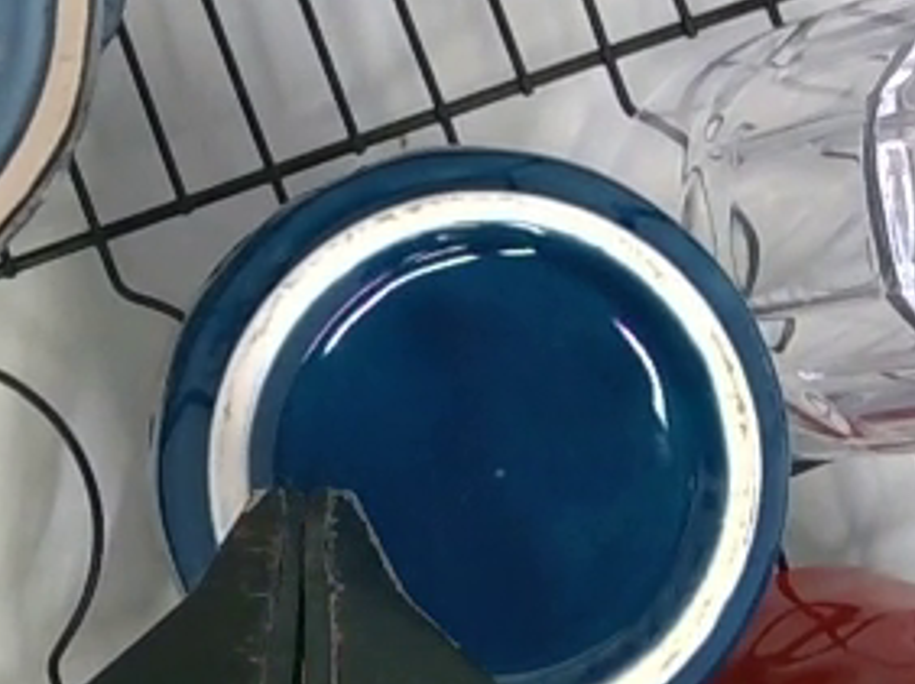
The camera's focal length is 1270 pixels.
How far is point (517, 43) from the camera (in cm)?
25.7
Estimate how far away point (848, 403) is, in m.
0.20
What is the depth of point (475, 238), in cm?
16.0
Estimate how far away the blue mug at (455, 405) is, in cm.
16.1
